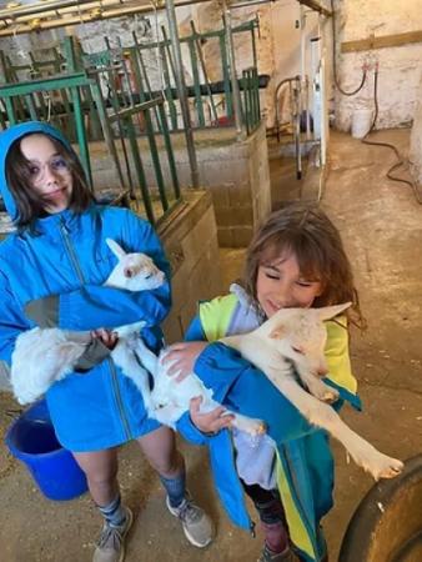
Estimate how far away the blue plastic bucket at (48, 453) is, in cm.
150.2
